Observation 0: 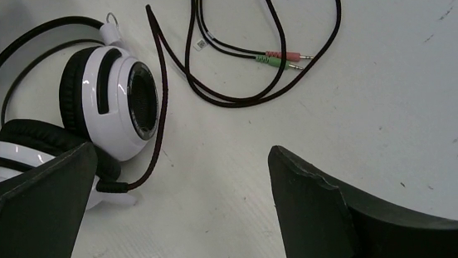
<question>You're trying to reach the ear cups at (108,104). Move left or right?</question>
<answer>left</answer>
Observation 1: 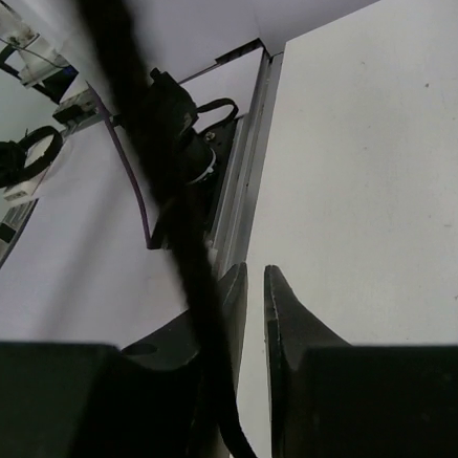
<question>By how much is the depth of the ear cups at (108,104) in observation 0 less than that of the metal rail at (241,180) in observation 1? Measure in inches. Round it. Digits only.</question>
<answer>12</answer>
